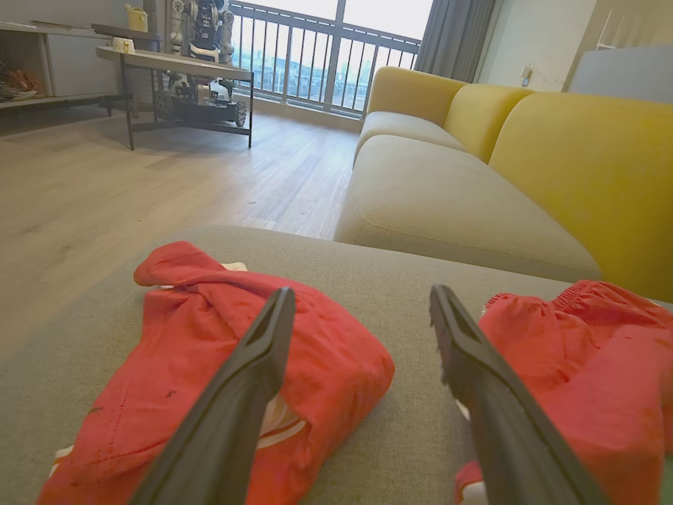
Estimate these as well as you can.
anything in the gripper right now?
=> No, nothing between the fingers
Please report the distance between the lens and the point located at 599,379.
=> 21.9 cm.
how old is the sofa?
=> Can't tell the sofa's age from a photo.
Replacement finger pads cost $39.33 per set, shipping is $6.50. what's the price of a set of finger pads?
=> $39.33 per set
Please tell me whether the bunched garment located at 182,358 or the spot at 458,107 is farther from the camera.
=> The spot at 458,107.
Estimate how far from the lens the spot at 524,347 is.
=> 29.0 cm.
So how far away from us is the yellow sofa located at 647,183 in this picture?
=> 66.4 cm.
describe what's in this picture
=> A wrist-camera view of an open two-finger gripper over crumpled red garments on a grey-green cushioned seat, with a yellow-backed sofa, a table and a railed window behind.
